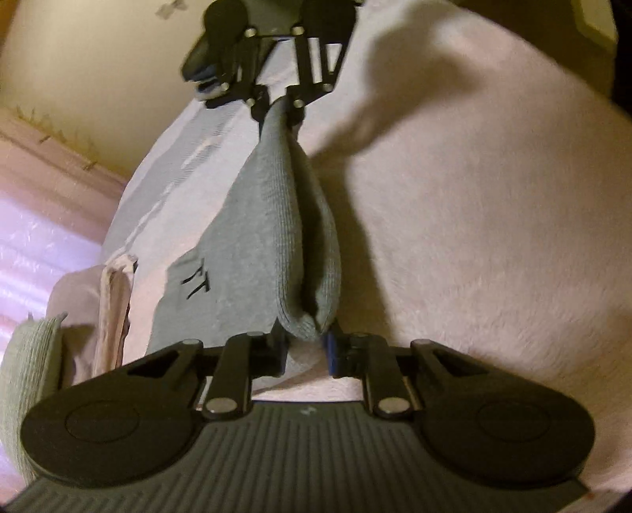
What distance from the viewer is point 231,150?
0.470 m

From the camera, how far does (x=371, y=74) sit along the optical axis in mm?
288

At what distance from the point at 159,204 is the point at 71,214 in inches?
53.19

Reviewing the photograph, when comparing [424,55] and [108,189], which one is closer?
[424,55]

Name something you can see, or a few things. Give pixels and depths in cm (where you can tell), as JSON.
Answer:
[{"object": "pink bedspread", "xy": [473, 236], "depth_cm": 15.9}, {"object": "grey striped sheet", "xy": [170, 165], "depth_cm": 77.1}, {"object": "folded grey-green knit garment", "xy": [269, 236]}]

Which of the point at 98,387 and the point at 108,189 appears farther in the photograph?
the point at 108,189

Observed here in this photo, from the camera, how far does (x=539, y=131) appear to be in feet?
0.467

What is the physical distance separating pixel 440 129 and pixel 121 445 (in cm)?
25.5

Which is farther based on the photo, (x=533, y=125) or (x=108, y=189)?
(x=108, y=189)

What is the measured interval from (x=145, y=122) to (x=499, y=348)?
231.3cm

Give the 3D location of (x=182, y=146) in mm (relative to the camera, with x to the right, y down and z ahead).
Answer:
(-389, -349, 759)

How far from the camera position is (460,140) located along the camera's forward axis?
185 millimetres

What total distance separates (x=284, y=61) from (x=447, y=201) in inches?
20.23

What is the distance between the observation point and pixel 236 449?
51mm

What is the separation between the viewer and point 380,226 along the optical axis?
20.8 centimetres

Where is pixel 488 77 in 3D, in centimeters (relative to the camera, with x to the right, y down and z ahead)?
(14.8, -16.1, 18.2)

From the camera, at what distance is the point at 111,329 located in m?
0.518

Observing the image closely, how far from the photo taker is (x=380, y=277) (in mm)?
192
